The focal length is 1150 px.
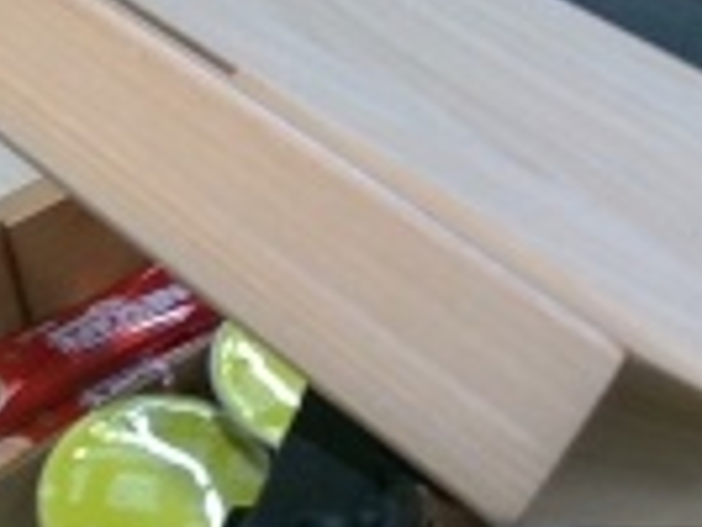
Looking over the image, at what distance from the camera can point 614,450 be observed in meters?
0.076

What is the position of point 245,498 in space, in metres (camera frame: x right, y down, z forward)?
(-0.024, 0.055, 0.267)

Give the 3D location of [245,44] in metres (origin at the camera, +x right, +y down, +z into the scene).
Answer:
(-0.044, -0.095, 0.526)

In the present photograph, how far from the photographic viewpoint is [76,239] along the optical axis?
342 mm

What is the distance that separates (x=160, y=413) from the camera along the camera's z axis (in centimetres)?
27.7

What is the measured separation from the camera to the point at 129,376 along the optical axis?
31.5cm

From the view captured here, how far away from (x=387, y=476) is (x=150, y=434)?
20.1 cm

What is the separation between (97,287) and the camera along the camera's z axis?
357 mm

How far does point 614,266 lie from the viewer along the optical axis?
16.74 inches

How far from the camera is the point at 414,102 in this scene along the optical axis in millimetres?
497

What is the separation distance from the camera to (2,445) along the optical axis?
0.297 meters

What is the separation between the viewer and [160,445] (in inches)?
10.67

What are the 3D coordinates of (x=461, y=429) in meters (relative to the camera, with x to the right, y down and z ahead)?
(0.007, 0.011, 0.072)
